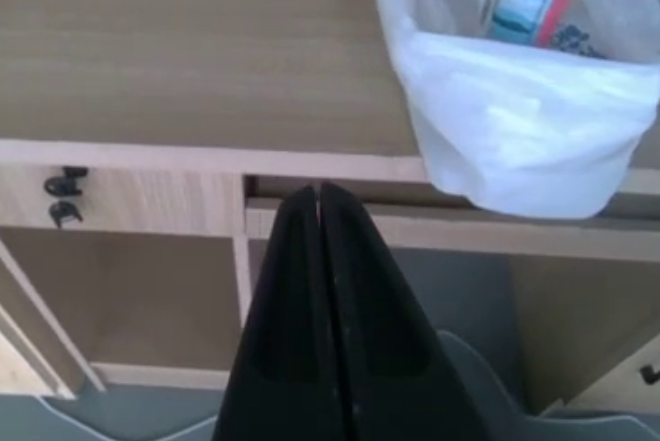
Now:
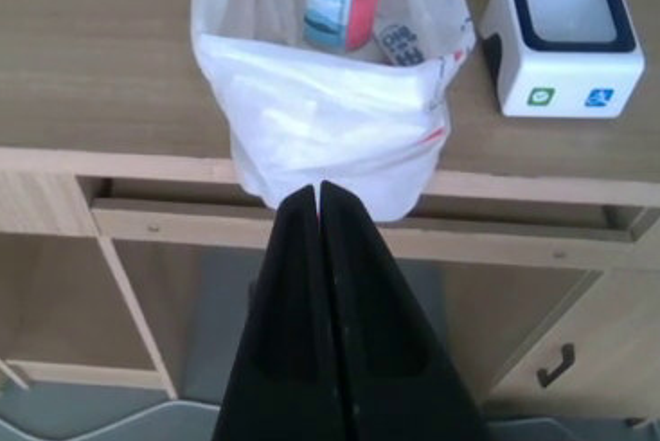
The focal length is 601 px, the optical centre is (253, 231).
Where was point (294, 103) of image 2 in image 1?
[521, 101]
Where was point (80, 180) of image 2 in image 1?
[243, 180]
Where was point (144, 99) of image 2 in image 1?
[317, 99]
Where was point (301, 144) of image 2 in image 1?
[526, 142]
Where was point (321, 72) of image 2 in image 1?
[556, 70]
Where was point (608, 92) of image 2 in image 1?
out of view
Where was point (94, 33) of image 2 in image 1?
[250, 32]
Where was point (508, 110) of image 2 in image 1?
out of view
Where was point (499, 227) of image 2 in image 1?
[654, 225]
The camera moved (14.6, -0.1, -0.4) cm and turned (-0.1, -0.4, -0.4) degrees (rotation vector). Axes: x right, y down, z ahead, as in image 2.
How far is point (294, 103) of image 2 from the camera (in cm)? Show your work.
Same point in image 1: (521, 101)
Lens distortion: small
With the camera's turn undone = (521, 101) rotated by (0.1, 0.4, 0.4) degrees = (527, 101)
Parallax in x = 527 - 294 = 233 px
Pixels from centre = 527 - 253 = 274 px
Depth = (focal length * move right - pixels from centre * move ahead) / parallax = (601 * 14.6 - 274 * (-0.4)) / 233 = (8774.6 - (-109.6)) / 233 = 8884.2 / 233 = 38.1 cm
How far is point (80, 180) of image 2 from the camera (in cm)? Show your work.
Same point in image 1: (243, 180)
Lens distortion: small
With the camera's turn undone = (243, 180) rotated by (0.1, 0.4, 0.4) degrees = (248, 179)
Parallax in x = 248 - 80 = 168 px
Pixels from centre = 248 - 253 = -5 px
Depth = (focal length * move right - pixels from centre * move ahead) / parallax = (601 * 14.6 - (-5) * (-0.4)) / 168 = (8774.6 - 2) / 168 = 8772.6 / 168 = 52.2 cm
